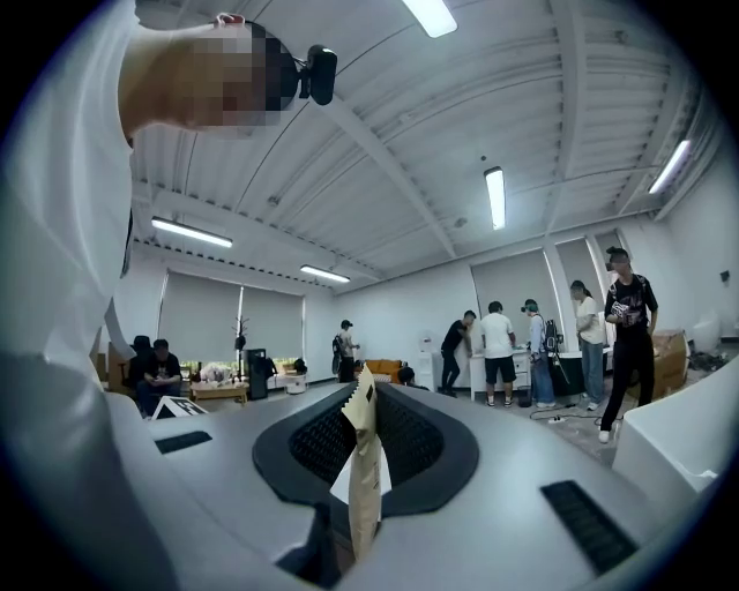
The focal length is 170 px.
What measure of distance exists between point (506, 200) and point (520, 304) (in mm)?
1916

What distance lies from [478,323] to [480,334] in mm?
208

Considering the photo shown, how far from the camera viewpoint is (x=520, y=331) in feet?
8.587

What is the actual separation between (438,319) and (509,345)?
1622 millimetres

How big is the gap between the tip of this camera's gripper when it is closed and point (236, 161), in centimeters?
225.6

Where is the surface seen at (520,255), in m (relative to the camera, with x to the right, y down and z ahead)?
(2.978, -0.846, 2.785)

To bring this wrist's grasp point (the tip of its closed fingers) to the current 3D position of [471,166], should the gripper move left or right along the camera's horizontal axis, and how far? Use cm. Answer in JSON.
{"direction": "right", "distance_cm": 114.3}

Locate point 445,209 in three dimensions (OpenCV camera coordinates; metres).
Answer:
(1.085, -1.293, 2.261)

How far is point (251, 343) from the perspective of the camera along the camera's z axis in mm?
3497

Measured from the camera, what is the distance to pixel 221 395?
2.052m

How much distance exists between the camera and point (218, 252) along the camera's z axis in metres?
2.680

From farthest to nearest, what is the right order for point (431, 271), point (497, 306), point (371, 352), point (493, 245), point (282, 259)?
point (371, 352), point (431, 271), point (282, 259), point (493, 245), point (497, 306)

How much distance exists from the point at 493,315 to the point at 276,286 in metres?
4.596

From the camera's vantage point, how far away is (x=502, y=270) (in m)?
2.974

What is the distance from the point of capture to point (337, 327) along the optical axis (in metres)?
5.257

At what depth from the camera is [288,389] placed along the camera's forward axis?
351.3 cm

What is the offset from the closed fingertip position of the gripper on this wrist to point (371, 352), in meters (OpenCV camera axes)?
(0.020, 1.355, 4.242)

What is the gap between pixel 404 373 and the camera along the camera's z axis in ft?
5.564

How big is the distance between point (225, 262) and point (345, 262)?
2.690 metres

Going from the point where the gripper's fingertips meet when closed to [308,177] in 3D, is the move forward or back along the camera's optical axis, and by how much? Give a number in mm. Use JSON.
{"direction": "forward", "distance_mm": 1509}

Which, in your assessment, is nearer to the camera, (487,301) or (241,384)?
(241,384)

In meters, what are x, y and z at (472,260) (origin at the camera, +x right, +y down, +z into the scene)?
(2.159, -0.799, 3.325)

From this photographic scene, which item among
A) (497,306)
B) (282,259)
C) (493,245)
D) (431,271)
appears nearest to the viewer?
(497,306)

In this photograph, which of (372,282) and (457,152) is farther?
(372,282)

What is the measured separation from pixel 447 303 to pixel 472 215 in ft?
5.950

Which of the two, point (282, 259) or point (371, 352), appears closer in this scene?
point (282, 259)

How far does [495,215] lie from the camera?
1.812 meters
